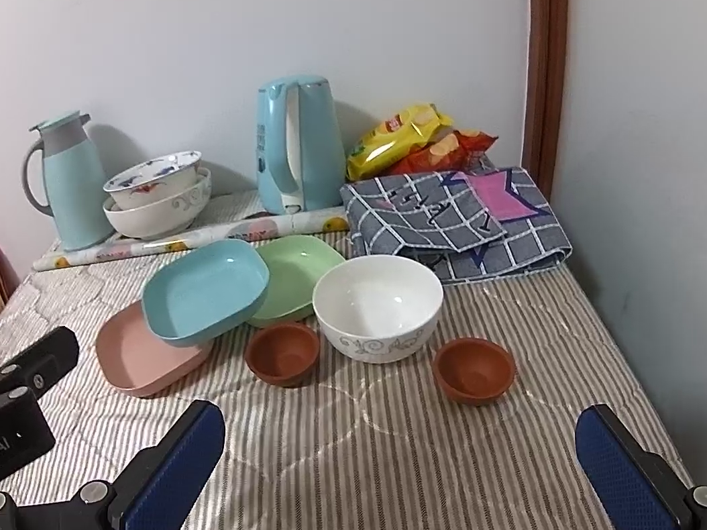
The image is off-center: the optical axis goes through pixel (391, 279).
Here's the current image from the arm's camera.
**Question:** How many millimetres is the blue kettle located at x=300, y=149 from the camera along each axis? The axes are x right, y forward, z up; give signed x, y, z.
**Answer:** (-141, 548, 194)

